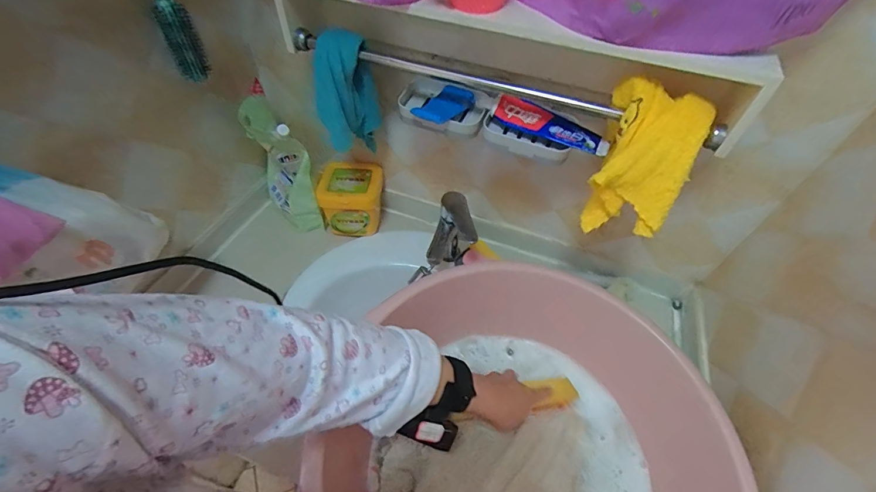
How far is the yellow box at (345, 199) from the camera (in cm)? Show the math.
Endpoints: (349, 162), (349, 237)
Physical size ≈ 15.7 cm
Size in pixels = 237 − 162 = 75 px
Focal length ≈ 390 px
Distance = focal length × physical size / size in pixels = 390 × 15.7 / 75 = 81.6 cm
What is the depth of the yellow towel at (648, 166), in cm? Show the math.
Endpoints: (641, 76), (588, 233)
Physical size ≈ 20.5 cm
Size in pixels = √((641 − 588)² + (233 − 76)²) = 166 px
Distance = focal length × physical size / size in pixels = 390 × 20.5 / 166 = 48.2 cm
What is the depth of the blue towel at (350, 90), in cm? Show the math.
Endpoints: (328, 28), (349, 150)
Physical size ≈ 19.0 cm
Size in pixels = √((349 − 328)² + (150 − 28)²) = 124 px
Distance = focal length × physical size / size in pixels = 390 × 19.0 / 124 = 59.8 cm
